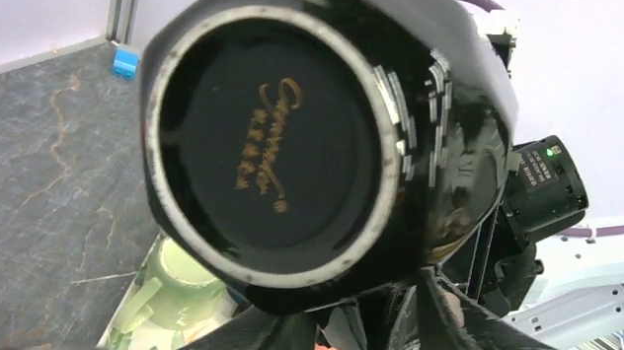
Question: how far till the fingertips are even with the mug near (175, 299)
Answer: Roughly 13.6 centimeters

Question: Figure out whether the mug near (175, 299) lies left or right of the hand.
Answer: Left

